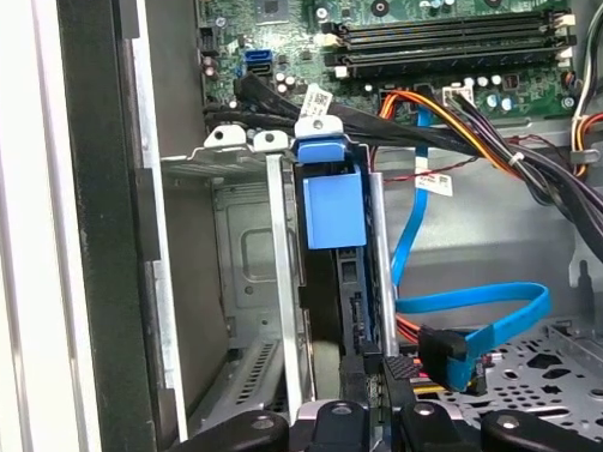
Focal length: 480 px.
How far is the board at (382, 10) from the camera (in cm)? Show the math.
Actual span: about 21.5 cm
Endpoints: (198, 10), (524, 10)
Span in the image = 524 - 198 = 326 px
Depth = focal length * actual span / span in the image = 480 * 21.5 / 326 = 31.7 cm
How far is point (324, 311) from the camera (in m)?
0.18
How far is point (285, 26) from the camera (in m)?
0.31
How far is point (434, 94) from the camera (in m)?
0.30
